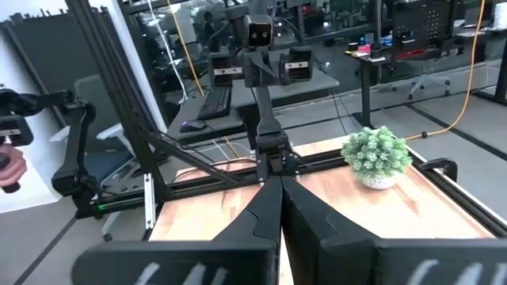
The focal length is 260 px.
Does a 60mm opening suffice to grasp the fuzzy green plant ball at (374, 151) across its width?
No.
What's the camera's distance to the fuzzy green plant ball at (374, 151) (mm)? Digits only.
581
